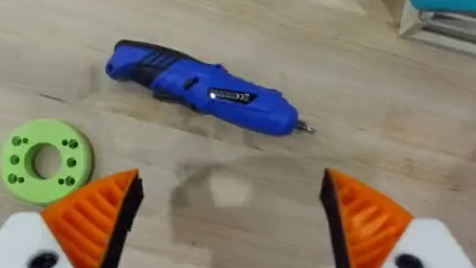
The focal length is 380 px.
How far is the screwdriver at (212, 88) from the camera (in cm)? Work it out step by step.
True span ≈ 5.5 cm
Opposite edges: (204, 113), (221, 65)
Span in the image = √((221 - 204)² + (113 - 65)²) = 51 px
Distance = focal length × true span / span in the image = 380 × 5.5 / 51 = 41.0 cm
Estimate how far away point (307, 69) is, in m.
0.433
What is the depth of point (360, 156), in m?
0.428
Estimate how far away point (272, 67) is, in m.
0.432
